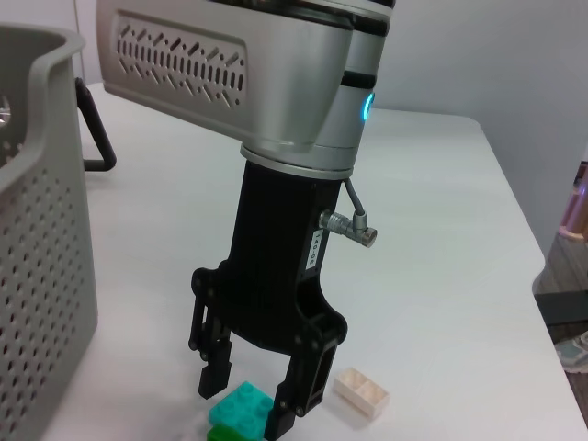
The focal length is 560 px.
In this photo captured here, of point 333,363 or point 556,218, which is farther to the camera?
point 556,218

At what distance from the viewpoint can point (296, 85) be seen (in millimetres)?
199

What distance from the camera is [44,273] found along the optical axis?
0.285 m

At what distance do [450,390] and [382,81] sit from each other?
1.837 feet

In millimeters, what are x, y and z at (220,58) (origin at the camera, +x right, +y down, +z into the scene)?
(-25, -62, 208)

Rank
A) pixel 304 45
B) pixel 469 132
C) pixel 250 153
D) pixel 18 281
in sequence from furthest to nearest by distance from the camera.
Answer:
1. pixel 469 132
2. pixel 18 281
3. pixel 250 153
4. pixel 304 45

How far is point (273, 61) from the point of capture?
0.197 metres

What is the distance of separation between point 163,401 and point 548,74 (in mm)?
704

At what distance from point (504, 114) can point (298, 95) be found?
2.301ft

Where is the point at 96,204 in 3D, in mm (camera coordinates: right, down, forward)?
(-180, -19, 526)

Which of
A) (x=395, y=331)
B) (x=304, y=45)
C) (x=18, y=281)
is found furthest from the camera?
(x=395, y=331)

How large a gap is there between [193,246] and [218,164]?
16.9cm

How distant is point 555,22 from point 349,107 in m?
0.672

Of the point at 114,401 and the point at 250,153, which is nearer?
the point at 250,153

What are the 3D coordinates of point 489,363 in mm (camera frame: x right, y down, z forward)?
(134, 93, 377)

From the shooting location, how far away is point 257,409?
319mm

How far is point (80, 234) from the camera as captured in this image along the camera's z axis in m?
0.326

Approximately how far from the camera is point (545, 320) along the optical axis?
1327 mm

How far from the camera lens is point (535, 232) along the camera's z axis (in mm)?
906

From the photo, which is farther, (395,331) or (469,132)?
(469,132)

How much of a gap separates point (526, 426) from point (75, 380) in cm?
27.0

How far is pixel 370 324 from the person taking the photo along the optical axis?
0.402 meters

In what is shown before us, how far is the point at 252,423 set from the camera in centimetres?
31.0
